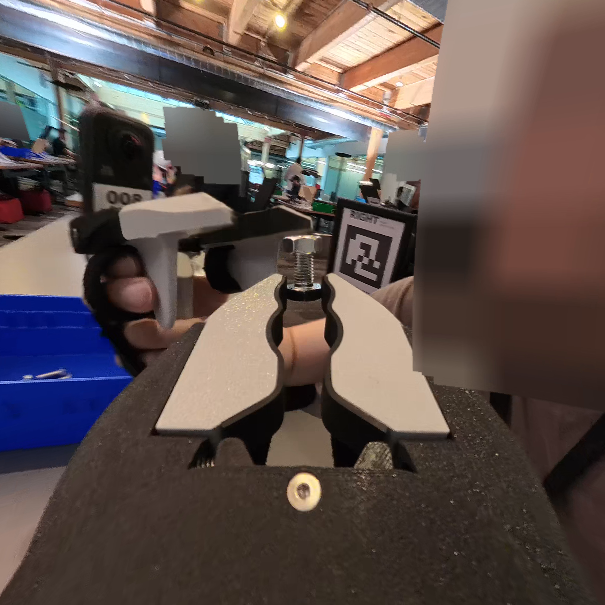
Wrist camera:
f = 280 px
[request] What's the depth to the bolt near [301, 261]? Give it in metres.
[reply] The range from the camera to the bolt near [301, 261] is 0.128 m.
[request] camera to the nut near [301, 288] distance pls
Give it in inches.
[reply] Seen from the camera, the nut near [301, 288] lies at a depth of 5.2 in.
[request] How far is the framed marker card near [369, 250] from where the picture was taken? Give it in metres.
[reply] The framed marker card near [369, 250] lies at roughly 0.785 m from the camera.
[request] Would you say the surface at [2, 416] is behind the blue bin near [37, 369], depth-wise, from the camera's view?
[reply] No.
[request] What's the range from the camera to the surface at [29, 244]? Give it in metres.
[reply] Seen from the camera, the surface at [29, 244] lies at a depth of 1.018 m.
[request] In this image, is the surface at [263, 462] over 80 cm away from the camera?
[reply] No.
